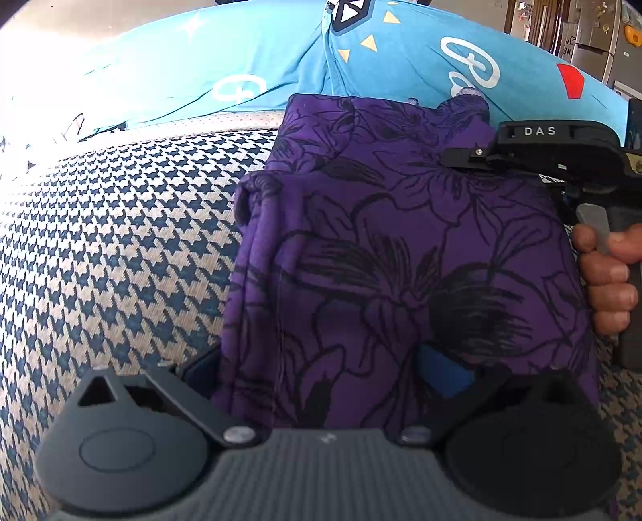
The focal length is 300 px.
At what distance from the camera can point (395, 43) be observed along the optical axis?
0.859 feet

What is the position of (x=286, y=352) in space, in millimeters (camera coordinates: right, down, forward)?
(-17, 32, 123)

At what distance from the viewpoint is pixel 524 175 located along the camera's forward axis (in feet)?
0.532

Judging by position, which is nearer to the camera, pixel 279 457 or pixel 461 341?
pixel 279 457

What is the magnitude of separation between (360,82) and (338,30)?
0.243 ft

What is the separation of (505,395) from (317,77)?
35.2cm

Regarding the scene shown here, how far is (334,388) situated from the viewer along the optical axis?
0.115 m

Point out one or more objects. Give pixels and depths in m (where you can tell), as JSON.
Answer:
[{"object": "pillow", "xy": [248, 76], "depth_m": 0.296}, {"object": "purple garment", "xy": [401, 248]}, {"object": "houndstooth cushion", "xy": [120, 248], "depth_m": 0.183}]

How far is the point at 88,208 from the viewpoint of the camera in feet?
0.714

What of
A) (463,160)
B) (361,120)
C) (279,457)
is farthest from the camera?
(361,120)

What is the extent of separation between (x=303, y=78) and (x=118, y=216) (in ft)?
0.826

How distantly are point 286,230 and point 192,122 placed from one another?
290 mm

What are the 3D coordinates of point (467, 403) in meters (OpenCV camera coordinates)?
(0.038, 0.035, 0.070)

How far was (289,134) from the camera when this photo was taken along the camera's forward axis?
18.8 cm

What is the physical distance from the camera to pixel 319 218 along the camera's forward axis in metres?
0.139

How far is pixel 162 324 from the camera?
0.148 m

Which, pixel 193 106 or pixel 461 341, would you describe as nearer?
pixel 461 341

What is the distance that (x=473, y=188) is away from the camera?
15.6cm
